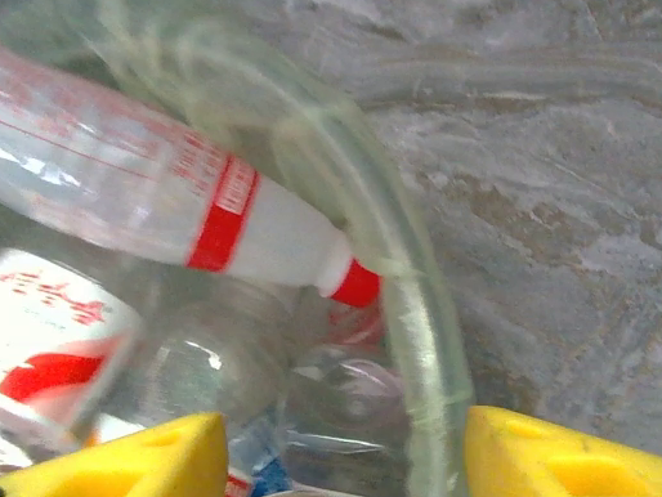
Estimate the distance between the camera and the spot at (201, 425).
Approximately 83 mm.

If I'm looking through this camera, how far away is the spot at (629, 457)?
Approximately 70 mm.

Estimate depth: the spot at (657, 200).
Approximately 351 mm.

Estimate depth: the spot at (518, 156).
Approximately 400 mm.

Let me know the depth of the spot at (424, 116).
Approximately 443 mm.

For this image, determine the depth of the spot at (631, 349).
Approximately 331 mm.

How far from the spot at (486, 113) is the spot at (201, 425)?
Approximately 398 mm.

